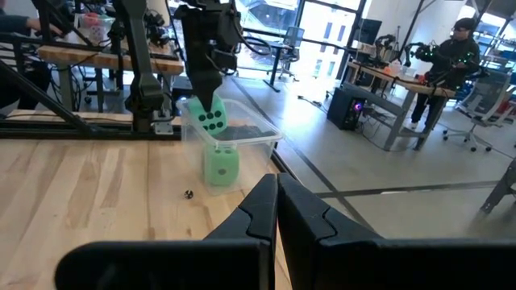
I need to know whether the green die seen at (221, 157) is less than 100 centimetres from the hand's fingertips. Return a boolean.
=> true
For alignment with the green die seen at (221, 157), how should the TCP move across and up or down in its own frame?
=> left 8.6 centimetres, down 16.8 centimetres
